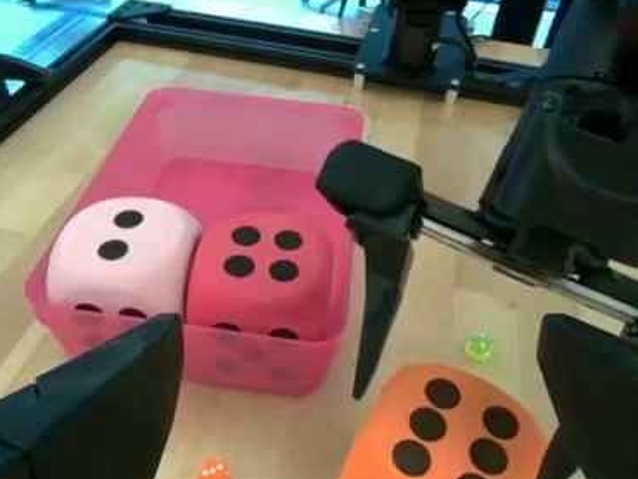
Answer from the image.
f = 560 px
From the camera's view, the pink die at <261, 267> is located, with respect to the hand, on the left.
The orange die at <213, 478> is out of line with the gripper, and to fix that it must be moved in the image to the right.
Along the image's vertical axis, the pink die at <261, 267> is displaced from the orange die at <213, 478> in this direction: up.
